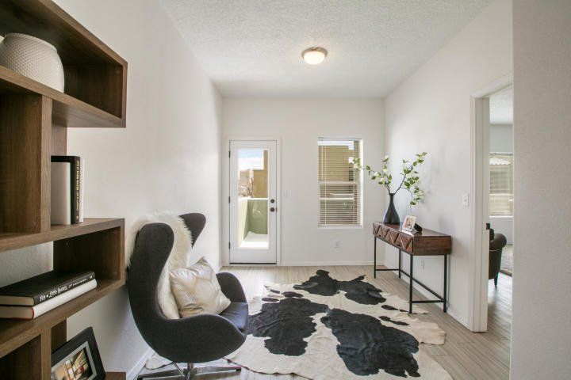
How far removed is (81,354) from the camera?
1.13m

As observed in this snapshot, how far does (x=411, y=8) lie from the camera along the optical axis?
2.25m

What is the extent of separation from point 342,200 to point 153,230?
11.8 feet

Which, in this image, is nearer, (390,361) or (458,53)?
(390,361)

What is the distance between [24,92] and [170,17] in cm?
207

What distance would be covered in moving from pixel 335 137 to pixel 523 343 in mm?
3634

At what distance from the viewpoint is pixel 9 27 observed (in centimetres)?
86

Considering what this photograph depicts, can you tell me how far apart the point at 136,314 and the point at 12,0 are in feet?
4.60

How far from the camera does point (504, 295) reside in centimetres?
326

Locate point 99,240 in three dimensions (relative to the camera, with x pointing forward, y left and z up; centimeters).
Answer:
(109, 72, -19)

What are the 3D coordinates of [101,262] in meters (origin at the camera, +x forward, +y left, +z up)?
(1.09, 0.71, -0.28)

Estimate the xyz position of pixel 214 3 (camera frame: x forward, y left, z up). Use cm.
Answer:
(221, 55, 146)

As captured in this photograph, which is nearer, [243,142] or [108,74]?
[108,74]

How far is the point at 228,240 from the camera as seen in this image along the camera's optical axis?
4512mm

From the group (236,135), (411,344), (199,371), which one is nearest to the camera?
(199,371)

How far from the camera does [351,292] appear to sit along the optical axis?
3.35 m

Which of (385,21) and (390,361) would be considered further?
(385,21)

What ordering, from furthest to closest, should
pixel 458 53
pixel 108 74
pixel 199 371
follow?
pixel 458 53 → pixel 199 371 → pixel 108 74

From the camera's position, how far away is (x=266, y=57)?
3117mm

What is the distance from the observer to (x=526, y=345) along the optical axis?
129 centimetres

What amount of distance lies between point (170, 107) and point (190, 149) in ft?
2.03

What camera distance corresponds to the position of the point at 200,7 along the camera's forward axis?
2.25 meters

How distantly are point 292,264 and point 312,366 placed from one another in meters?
2.54
